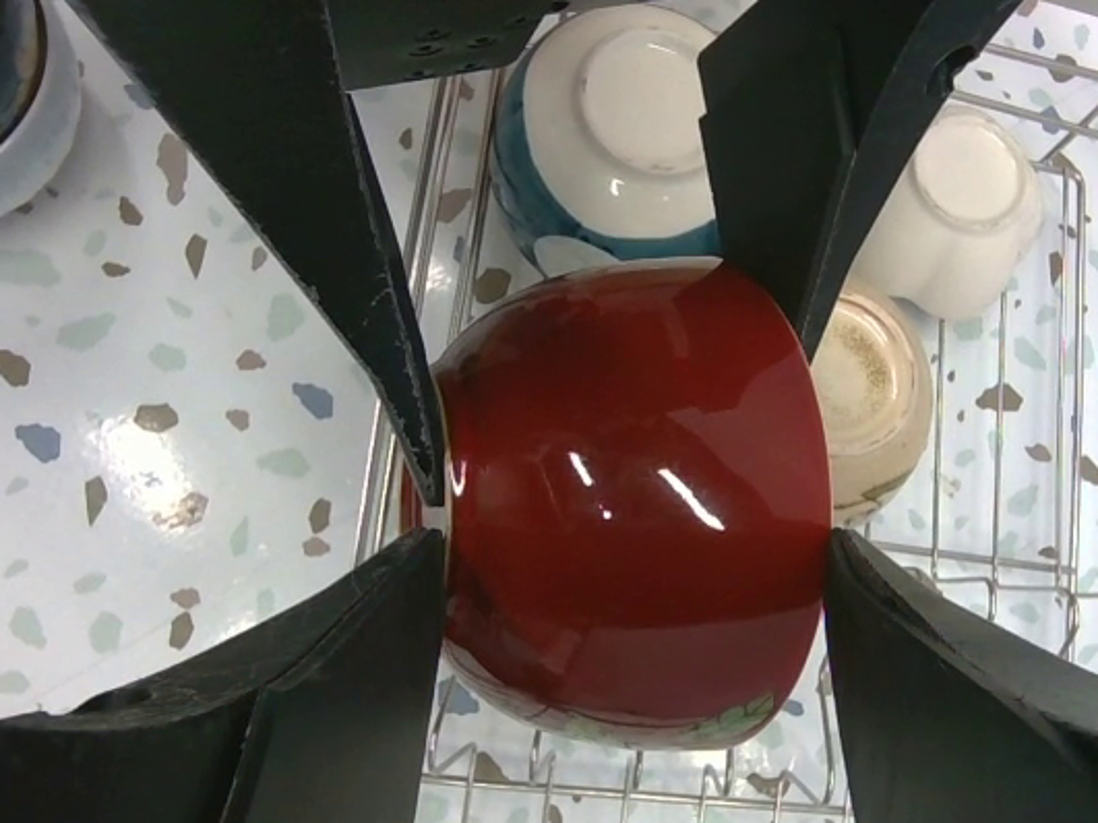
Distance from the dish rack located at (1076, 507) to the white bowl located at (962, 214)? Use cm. 16.0 centimeters
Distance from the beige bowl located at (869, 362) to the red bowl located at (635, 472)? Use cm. 16.9 centimeters
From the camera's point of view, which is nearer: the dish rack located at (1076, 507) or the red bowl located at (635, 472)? the red bowl
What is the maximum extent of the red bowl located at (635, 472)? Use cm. 9.6 centimeters
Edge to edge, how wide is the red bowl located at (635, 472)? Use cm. 6.8 centimeters
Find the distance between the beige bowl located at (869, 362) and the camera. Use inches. 11.2 inches
